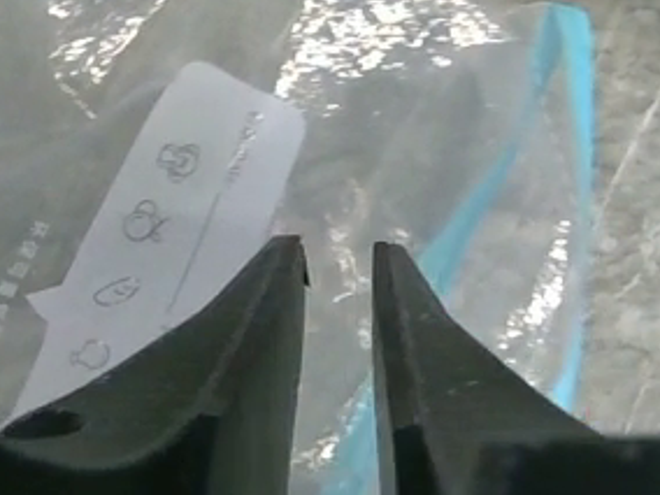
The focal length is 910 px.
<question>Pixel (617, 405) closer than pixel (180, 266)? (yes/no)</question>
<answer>No</answer>
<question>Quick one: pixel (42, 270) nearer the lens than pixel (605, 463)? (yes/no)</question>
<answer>No</answer>
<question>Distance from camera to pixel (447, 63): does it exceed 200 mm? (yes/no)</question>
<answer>Yes</answer>
